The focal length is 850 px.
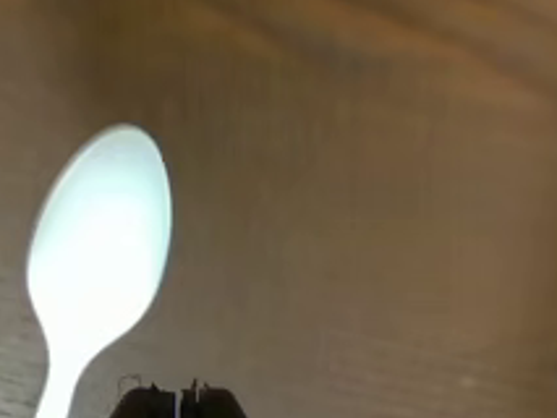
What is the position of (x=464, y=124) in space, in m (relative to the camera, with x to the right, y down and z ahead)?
(0.055, -0.026, 0.262)

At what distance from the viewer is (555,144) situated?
0.270 metres

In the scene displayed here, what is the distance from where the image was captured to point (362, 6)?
0.253 meters

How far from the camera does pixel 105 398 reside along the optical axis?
0.803 feet

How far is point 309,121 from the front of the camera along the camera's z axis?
9.91 inches

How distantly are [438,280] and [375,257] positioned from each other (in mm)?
21

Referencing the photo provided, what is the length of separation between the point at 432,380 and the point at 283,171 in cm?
7.7

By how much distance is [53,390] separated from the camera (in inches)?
9.46

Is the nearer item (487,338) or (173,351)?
(173,351)

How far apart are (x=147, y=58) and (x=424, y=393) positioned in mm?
129

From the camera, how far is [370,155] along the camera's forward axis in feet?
0.842

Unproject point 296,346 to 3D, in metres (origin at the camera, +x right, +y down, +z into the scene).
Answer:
(0.004, 0.040, 0.256)

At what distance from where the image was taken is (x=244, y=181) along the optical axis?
0.816 ft

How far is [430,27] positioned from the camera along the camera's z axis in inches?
10.14

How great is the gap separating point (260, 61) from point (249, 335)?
80mm

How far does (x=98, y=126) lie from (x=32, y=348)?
6.6 centimetres

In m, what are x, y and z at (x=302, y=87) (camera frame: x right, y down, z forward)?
(0.006, -0.036, 0.250)

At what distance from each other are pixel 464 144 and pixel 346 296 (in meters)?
0.057

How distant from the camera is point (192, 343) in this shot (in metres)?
0.249
